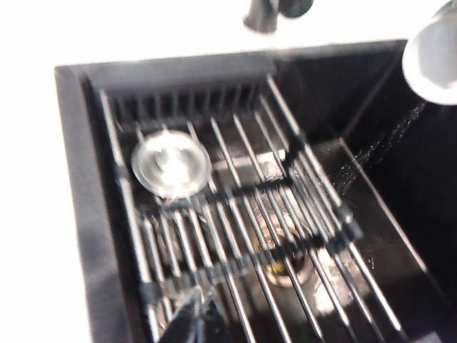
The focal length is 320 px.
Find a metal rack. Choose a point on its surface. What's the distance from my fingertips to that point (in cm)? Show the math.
Where the fingertips would meet: at (202, 302), depth ~ 9.5 cm
Metal rack: at (308, 200), depth ~ 36.3 cm
Ahead = object depth - fingertip depth = 36.3 - 9.5 = 26.8 cm
Right of the fingertips ~ 9.2 cm
Down from the fingertips ~ -0.6 cm
Straight-line distance = sqrt(ahead**2 + right**2 + down**2) = sqrt(26.8**2 + 9.2**2 + (-0.6)**2) = 28.3 cm
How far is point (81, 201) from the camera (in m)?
0.26
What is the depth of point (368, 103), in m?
0.55
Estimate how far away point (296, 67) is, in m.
0.43
